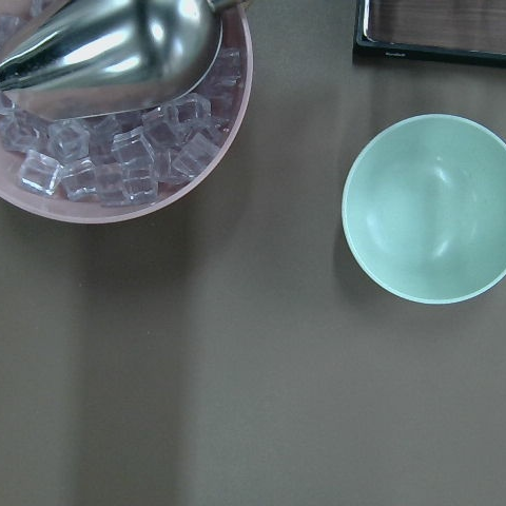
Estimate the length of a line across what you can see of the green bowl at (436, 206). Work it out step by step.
Actual size ≈ 13.6 cm
Edges: (436, 115), (436, 303)
Size in pixels = 303 - 115 = 188 px
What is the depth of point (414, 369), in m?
0.403
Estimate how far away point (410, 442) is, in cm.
40.2
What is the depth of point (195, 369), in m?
0.398
